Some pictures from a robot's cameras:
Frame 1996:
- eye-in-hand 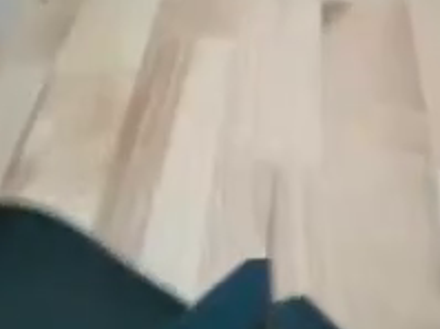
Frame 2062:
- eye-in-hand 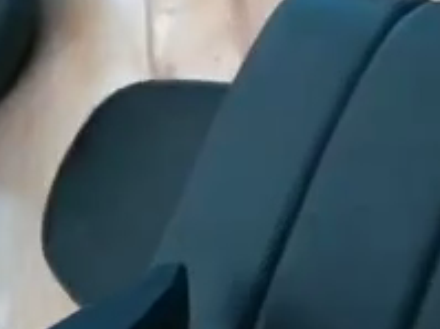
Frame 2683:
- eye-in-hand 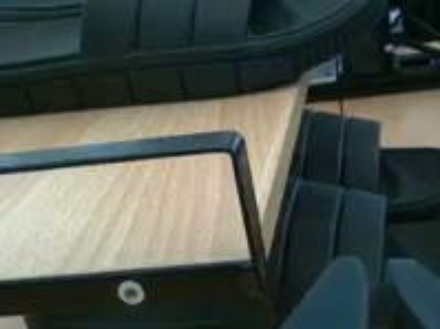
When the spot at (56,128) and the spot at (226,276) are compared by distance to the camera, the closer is the spot at (226,276).
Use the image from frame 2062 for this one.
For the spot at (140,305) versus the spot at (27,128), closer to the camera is the spot at (140,305).
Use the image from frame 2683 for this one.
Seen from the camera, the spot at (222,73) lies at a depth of 27.8 centimeters.
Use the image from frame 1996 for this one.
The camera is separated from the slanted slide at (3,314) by 23.5 centimeters.
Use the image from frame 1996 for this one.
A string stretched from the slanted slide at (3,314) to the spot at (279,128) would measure 14.1 centimeters.
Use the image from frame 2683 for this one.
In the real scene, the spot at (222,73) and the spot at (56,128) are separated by 7.3 centimeters, point to point.
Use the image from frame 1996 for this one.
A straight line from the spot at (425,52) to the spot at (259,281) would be 27.4 centimeters long.
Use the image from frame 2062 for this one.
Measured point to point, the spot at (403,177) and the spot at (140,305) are 4.5 centimeters apart.
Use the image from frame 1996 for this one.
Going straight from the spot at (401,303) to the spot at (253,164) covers 9.3 centimeters.
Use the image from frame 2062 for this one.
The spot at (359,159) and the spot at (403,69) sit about 1.7 centimeters from each other.
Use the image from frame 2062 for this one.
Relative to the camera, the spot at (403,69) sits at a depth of 11.6 centimeters.
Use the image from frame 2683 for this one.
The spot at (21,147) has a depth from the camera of 29.1 centimeters.
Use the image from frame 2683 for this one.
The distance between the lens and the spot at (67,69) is 29.6 centimeters.
